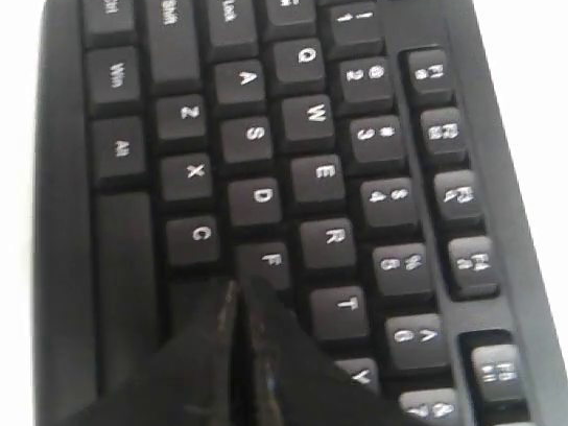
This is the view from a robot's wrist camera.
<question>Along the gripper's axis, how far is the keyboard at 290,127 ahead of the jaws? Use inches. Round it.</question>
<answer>2 inches or so.</answer>
